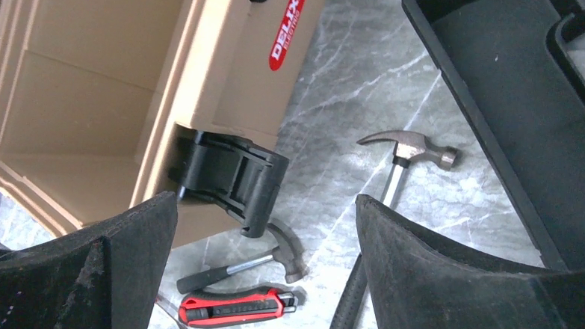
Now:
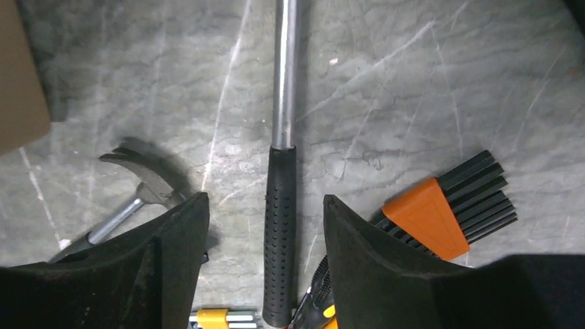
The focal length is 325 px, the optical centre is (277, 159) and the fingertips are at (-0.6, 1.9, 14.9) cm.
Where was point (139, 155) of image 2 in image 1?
[280, 230]
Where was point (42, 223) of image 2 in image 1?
[200, 249]
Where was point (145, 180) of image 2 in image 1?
[280, 245]
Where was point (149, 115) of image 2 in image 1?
[296, 212]
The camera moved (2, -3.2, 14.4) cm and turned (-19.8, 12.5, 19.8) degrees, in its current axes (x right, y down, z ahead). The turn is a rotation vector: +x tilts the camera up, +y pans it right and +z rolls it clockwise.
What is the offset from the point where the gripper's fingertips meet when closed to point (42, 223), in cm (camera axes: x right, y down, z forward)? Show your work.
Same point in image 1: (200, 249)
Lens distortion: small
Corrected for the turn = (200, 249) rotated by (19.8, -12.5, -19.8) degrees = (144, 172)
Parallax in x = 144 - 42 = 102 px
Pixels from centre = 144 - 277 = -133 px
Depth = (focal length × move right - pixels from centre × move ahead) / parallax = (325 × 2 - (-133) × 14.4) / 102 = (650 - (-1915.2)) / 102 = 2565.2 / 102 = 25.1 cm
Right of the camera ≈ -18.3 cm
Down from the camera ≈ 5.0 cm
From the fingertips = (right, down, depth) - fingertips = (-18.3, 5.0, 25.1) - (-0.6, 1.9, 14.9) = (-17.7, 3.1, 10.2) cm
Between the fingers? no
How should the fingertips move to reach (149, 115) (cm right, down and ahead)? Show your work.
Same point in image 1: (296, 212)
Lens distortion: small
Corrected for the turn = (296, 212) rotated by (19.8, -12.5, -19.8) degrees = (223, 103)
Parallax in x = 223 - 149 = 74 px
Pixels from centre = 223 - 277 = -54 px
Depth = (focal length × move right - pixels from centre × move ahead) / parallax = (325 × 2 - (-54) × 14.4) / 74 = (650 - (-777.6)) / 74 = 1427.6 / 74 = 19.3 cm
Right of the camera = (x - centre x) × depth / focal length = (149 - 277) × 19.3 / 325 = -7.6 cm
Down from the camera = (y - centre y) × depth / focal length = (115 - 159) × 19.3 / 325 = -2.6 cm
From the fingertips = (right, down, depth) - fingertips = (-7.6, -2.6, 19.3) - (-0.6, 1.9, 14.9) = (-7.0, -4.5, 4.4) cm
Between the fingers? no
